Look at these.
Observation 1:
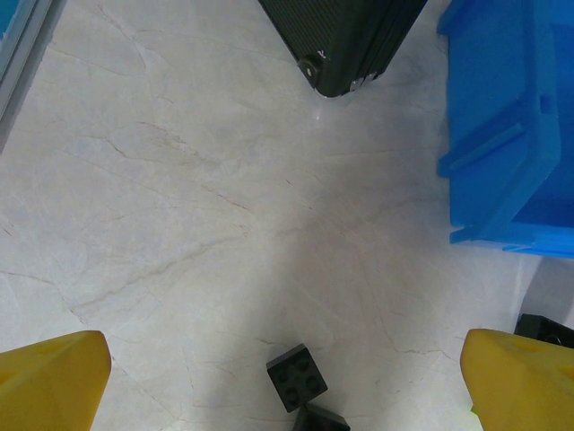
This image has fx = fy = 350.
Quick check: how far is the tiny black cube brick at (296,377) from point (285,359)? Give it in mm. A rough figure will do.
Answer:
It comes to 14 millimeters.
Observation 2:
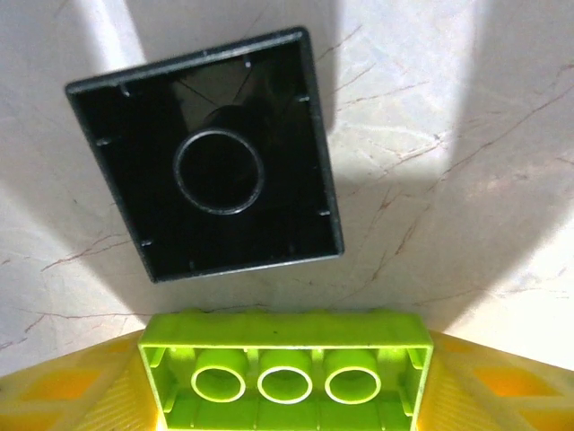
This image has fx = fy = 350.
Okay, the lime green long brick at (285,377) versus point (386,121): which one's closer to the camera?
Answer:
The closer one is point (386,121).
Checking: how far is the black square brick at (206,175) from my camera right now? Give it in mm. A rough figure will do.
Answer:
The camera is 50 millimeters from the black square brick at (206,175).
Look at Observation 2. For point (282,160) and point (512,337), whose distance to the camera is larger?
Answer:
Looks like point (512,337).
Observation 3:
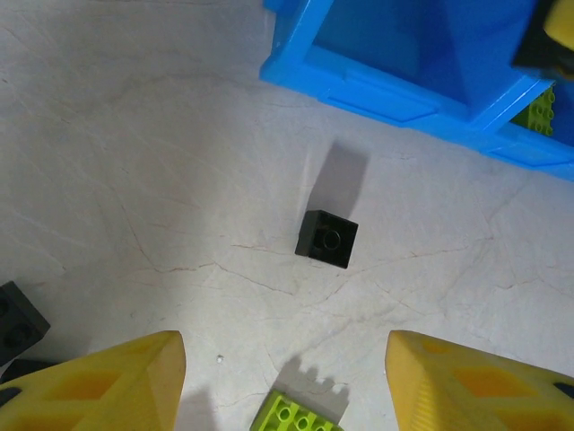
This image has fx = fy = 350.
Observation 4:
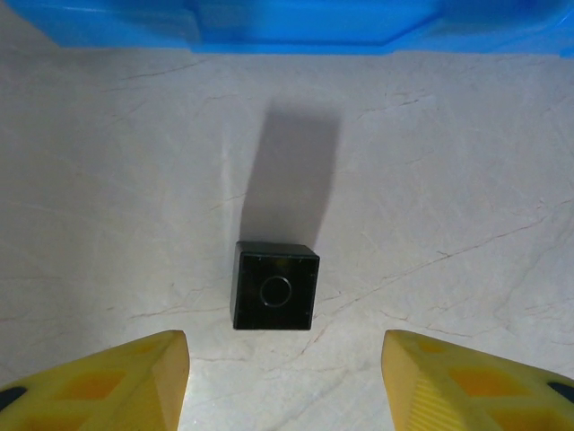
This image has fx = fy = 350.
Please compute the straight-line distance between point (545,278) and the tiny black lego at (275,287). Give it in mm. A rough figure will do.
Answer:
163 millimeters or so.
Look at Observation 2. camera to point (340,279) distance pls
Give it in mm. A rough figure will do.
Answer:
Its depth is about 84 millimeters.
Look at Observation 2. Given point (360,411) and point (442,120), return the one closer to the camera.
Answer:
Point (442,120) is nearer the lens.
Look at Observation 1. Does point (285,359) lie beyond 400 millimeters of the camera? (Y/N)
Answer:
N
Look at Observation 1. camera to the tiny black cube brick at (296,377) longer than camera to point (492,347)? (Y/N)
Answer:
Y
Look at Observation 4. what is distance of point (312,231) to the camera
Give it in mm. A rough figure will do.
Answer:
Point (312,231) sits about 162 millimeters away.
